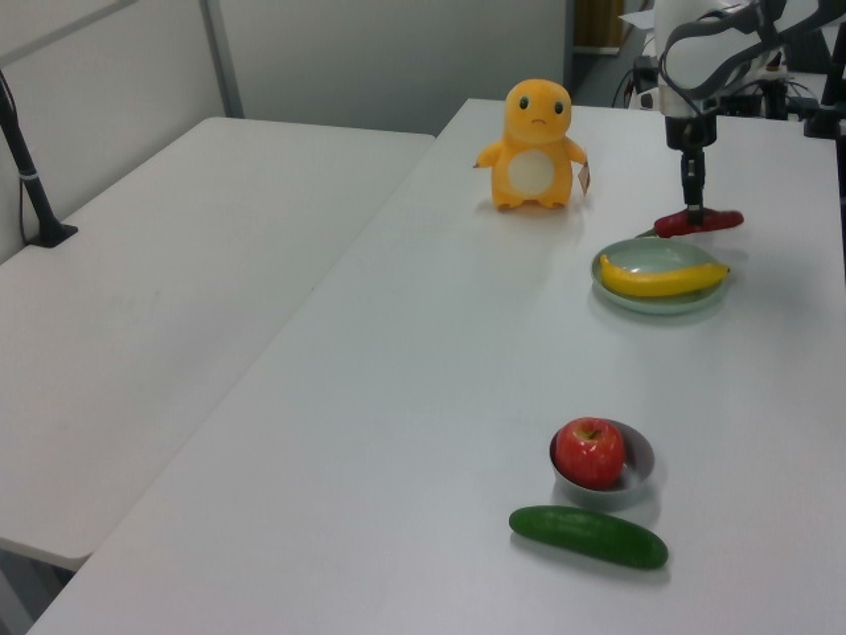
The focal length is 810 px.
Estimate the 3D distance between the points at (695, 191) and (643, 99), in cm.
17.0
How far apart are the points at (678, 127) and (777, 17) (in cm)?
27.1
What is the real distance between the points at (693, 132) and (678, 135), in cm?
2.2
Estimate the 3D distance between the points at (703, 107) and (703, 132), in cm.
4.0
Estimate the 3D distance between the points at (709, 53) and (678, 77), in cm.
5.2
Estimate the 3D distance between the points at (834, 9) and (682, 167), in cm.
36.5
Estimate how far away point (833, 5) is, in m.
0.927
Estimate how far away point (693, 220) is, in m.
1.291
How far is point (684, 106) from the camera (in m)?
1.200
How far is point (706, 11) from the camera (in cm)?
113.0
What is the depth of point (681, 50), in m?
1.061
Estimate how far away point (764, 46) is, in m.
0.995
